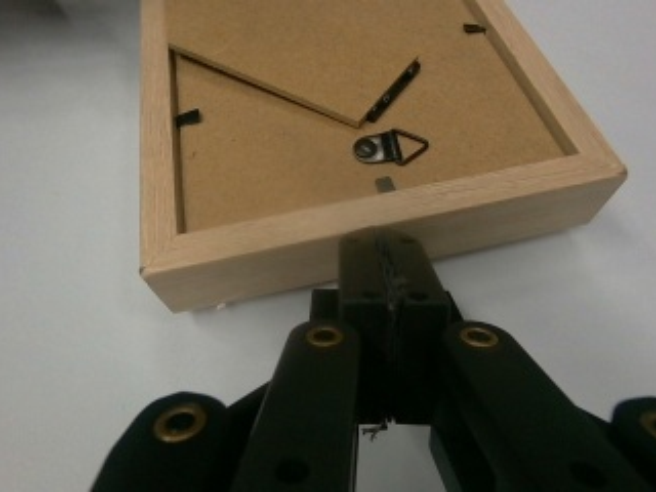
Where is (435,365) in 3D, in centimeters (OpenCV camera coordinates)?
(1.8, 2.0, 7.4)

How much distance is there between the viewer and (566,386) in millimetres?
113

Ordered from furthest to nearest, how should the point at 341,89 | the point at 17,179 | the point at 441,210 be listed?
the point at 17,179, the point at 341,89, the point at 441,210

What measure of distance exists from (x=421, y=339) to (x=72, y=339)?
0.333ft

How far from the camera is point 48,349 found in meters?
0.123

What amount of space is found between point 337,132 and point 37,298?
101 mm

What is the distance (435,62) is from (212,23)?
7.3 cm

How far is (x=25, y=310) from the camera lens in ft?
0.425

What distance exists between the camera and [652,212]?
0.138m

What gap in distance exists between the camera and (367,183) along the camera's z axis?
113mm

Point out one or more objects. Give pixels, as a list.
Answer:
- triangular metal hanger [390, 148]

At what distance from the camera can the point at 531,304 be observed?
125mm

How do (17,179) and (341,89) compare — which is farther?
(17,179)

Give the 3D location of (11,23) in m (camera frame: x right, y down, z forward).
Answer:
(-0.144, -0.101, 0.201)

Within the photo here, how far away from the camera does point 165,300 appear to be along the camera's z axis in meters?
0.111

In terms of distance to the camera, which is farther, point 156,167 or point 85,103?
point 85,103

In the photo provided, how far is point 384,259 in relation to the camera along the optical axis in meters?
0.084

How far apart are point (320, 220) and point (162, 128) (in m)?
0.055
